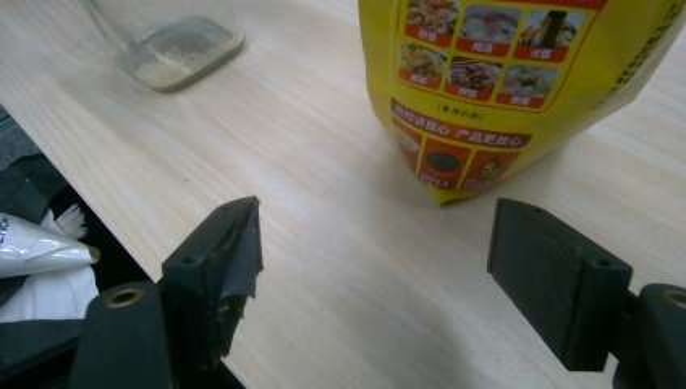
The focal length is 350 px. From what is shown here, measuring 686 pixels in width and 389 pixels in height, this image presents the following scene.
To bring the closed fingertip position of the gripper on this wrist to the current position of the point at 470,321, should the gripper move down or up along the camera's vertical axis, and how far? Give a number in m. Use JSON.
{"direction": "down", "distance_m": 0.041}

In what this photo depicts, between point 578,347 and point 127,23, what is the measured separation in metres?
0.29

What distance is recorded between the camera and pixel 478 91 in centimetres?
10.6

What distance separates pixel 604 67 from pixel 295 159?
0.13 m

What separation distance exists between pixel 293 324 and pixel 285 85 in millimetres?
137

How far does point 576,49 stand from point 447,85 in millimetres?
34

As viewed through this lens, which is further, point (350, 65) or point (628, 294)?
point (350, 65)

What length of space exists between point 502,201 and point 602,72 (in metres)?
0.05

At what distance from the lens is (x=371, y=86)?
0.13m

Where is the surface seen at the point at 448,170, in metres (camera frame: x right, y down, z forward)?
(0.041, -0.009, 0.134)

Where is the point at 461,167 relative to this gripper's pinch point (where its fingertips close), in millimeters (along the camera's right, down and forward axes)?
(36, -16, 18)

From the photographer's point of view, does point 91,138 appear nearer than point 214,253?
No

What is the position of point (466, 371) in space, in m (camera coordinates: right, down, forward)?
(0.043, 0.062, 0.122)

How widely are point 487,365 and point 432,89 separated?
96 mm

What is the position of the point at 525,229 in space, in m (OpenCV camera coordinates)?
(0.044, 0.008, 0.084)

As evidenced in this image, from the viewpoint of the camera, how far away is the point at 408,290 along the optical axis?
0.14 m

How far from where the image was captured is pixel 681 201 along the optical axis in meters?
0.15

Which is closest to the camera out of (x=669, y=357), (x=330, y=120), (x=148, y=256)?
(x=669, y=357)

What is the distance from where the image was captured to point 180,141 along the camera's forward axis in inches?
7.36

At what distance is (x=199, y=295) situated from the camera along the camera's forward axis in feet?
0.21

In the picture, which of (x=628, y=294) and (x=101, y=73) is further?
(x=101, y=73)

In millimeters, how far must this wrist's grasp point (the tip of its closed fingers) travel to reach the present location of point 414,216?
50

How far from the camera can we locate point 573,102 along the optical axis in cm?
10.5

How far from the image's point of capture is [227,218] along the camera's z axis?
0.275 feet

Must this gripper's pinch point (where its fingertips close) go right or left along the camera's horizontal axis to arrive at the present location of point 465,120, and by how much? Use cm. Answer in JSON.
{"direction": "right", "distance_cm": 3.1}

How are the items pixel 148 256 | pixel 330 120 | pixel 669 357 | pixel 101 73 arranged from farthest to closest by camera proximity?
pixel 101 73
pixel 330 120
pixel 148 256
pixel 669 357

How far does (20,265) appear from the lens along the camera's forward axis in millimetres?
216
